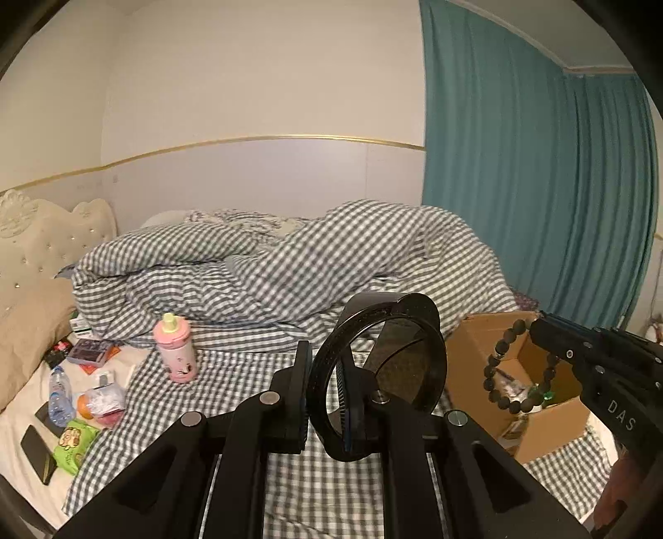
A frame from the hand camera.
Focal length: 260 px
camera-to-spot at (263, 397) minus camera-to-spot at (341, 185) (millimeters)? -1213 mm.
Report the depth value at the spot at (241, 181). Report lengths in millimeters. 1256 mm.
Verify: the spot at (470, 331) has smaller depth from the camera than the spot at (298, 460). No.
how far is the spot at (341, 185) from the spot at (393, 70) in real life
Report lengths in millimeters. 767 mm.
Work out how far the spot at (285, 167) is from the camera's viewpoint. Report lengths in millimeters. 1238 mm.
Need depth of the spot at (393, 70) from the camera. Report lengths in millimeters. 997 mm.
